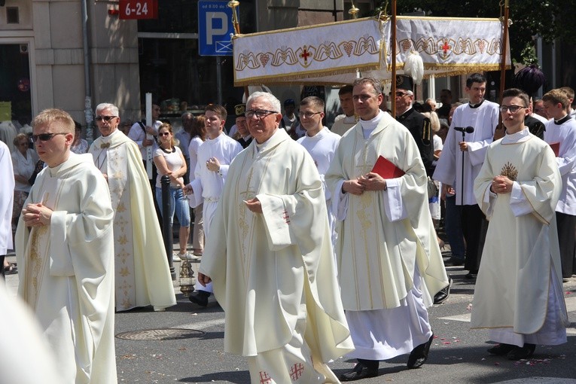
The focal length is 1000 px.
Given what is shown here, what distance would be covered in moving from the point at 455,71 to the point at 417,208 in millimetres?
5586

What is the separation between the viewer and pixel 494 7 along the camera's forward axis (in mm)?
17109

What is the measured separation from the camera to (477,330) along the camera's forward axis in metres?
7.85

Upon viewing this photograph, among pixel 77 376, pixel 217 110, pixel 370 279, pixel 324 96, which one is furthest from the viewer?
pixel 324 96

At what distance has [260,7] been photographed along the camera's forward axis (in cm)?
1761

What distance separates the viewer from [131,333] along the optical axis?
27.2 ft

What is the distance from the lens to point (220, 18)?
12.5 metres

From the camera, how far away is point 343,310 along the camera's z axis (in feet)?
20.7

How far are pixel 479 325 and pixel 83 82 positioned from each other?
10068 mm

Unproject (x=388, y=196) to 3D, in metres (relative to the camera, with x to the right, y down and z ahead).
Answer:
(0.65, 0.03, 6.45)

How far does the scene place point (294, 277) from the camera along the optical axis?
567 cm

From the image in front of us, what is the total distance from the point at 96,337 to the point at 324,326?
134 cm

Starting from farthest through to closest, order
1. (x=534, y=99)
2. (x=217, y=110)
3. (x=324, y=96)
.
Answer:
(x=324, y=96) → (x=534, y=99) → (x=217, y=110)

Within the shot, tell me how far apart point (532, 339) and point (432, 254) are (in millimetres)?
889

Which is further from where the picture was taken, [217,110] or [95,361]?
[217,110]

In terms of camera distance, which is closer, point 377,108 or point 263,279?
point 263,279

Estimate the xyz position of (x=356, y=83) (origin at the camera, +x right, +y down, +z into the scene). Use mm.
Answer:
(455, -723, 6617)

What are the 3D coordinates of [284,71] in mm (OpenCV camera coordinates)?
(-42, -1351, 11195)

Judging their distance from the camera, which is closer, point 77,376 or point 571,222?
point 77,376

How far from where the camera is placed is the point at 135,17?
15.4 meters

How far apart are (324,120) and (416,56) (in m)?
7.81

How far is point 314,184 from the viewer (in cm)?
580

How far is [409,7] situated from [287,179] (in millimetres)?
13206
